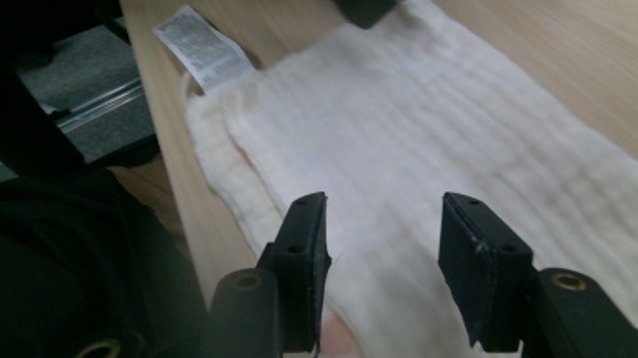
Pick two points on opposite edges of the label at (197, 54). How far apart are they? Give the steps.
True size ~ 3.0 cm
Edges: (185, 66), (221, 34)
Apparent size = sqrt((221 - 185)**2 + (66 - 34)**2) = 48 px
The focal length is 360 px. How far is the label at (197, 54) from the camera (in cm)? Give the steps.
Distance = focal length * true size / apparent size = 360 * 3.0 / 48 = 22.5 cm
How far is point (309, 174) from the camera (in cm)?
16.2
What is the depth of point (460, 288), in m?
0.08
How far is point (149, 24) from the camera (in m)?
0.24
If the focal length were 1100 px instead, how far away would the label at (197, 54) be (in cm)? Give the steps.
Distance = focal length * true size / apparent size = 1100 * 3.0 / 48 = 68.8 cm
